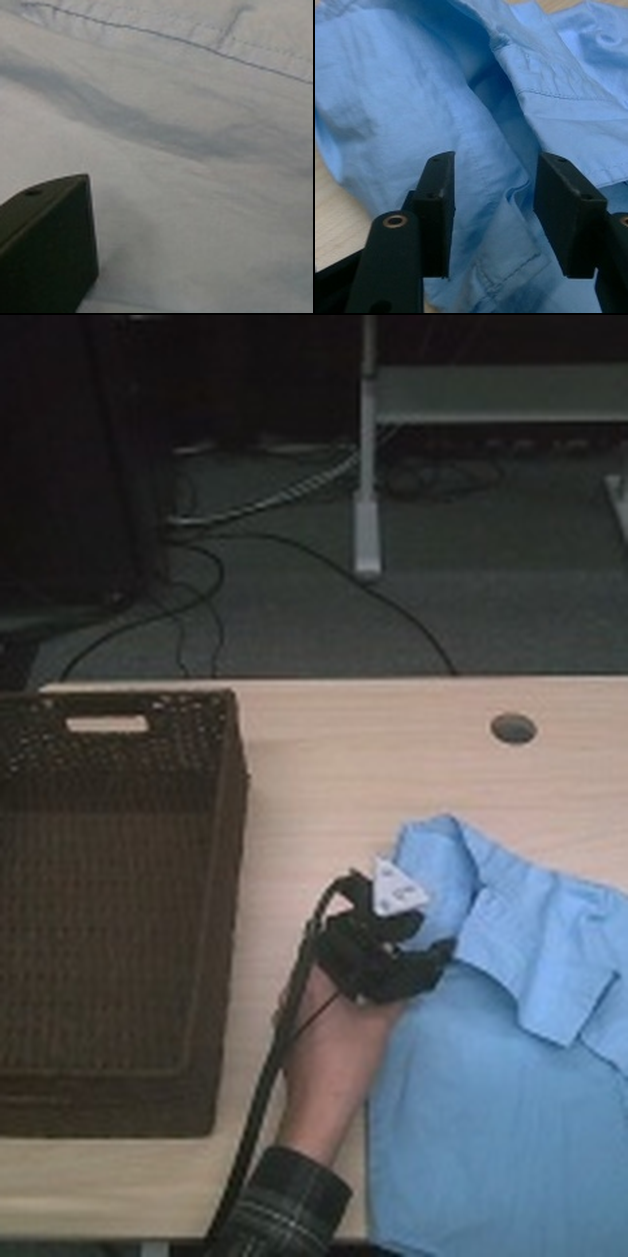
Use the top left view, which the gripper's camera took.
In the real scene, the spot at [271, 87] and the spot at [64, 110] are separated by 5 cm, point to point.
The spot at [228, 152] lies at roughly 10 cm from the camera.
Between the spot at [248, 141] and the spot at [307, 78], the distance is 2 cm.
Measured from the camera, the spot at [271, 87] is 10 cm away.
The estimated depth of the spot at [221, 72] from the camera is 11 cm.
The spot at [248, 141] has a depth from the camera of 10 cm.
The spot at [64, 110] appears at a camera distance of 12 cm.
